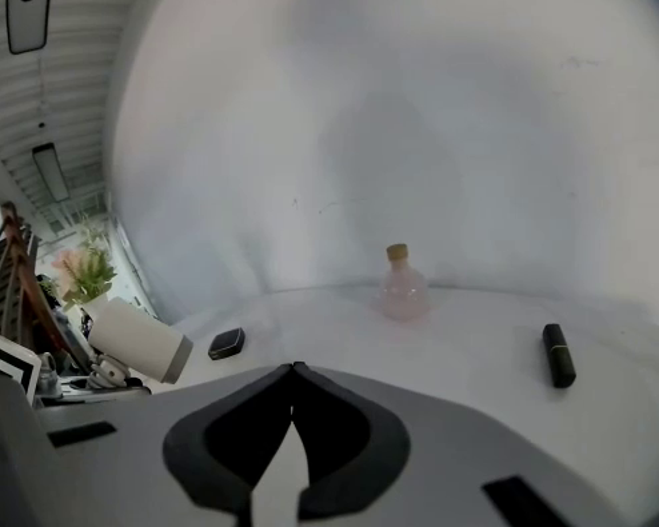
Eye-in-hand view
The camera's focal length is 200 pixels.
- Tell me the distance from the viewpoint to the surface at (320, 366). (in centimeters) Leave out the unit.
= 26.0
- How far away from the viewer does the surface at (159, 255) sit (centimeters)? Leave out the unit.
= 112.4
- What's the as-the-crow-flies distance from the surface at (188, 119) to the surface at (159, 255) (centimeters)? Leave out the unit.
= 109.8
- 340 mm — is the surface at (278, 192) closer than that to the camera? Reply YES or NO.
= NO.
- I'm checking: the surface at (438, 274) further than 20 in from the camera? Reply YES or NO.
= NO.
